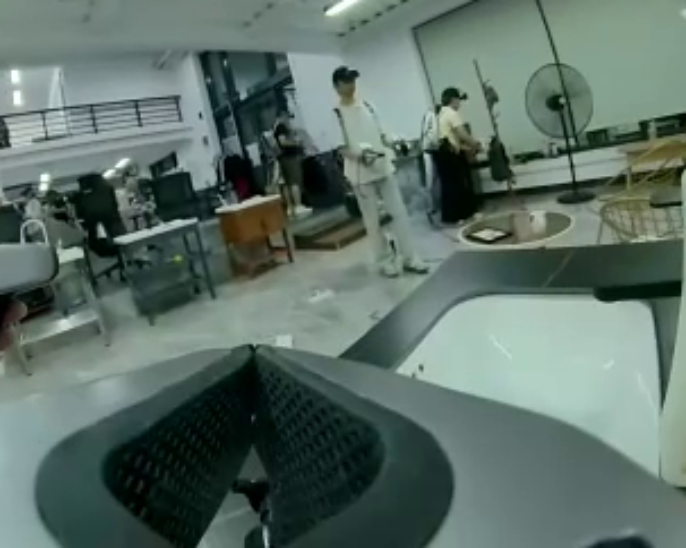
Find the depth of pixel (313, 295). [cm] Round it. Maybe 277 centimetres.
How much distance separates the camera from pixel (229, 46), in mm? Somewhere near 3188 millimetres.
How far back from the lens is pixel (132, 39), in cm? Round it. I'd estimate 231 centimetres.
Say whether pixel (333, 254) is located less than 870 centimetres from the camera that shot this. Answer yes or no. yes
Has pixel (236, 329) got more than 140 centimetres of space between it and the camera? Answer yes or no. yes
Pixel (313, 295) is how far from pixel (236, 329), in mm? Straight line: 674 millimetres.
